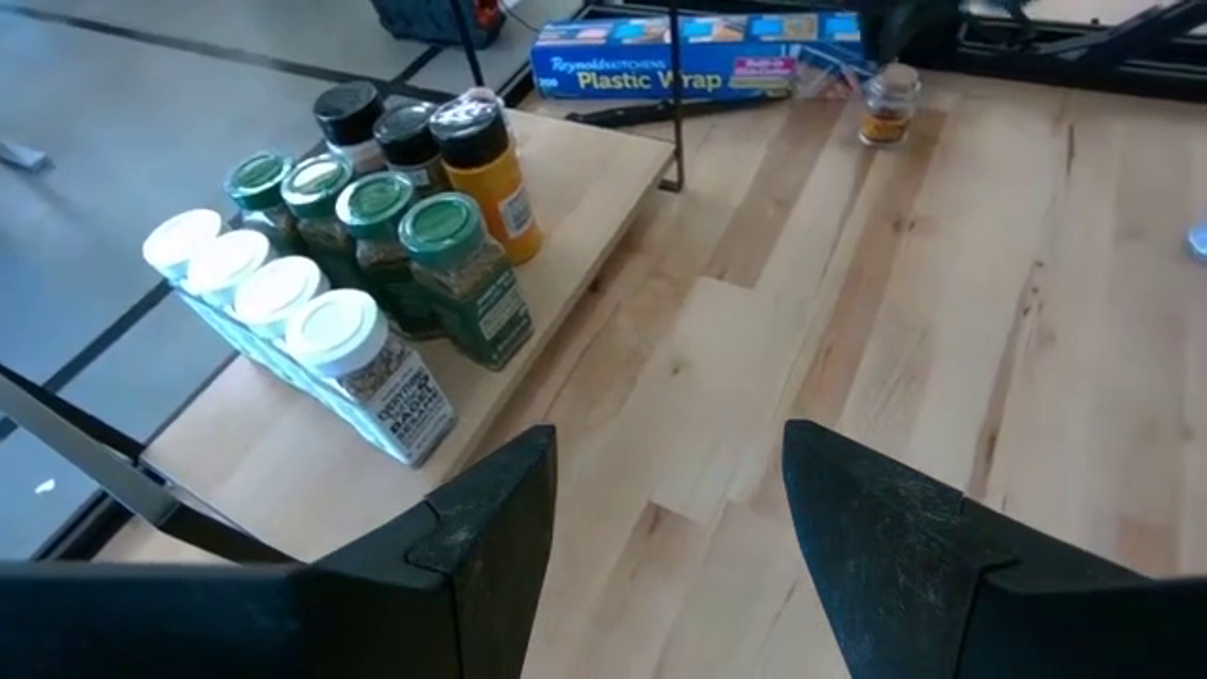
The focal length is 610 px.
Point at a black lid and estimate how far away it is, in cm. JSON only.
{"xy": [349, 106], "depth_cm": 39.6}
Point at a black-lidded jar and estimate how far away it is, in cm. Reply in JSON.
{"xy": [400, 131], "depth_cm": 38.3}
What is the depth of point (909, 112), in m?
0.51
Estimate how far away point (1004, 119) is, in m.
0.53
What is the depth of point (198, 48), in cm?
278.8
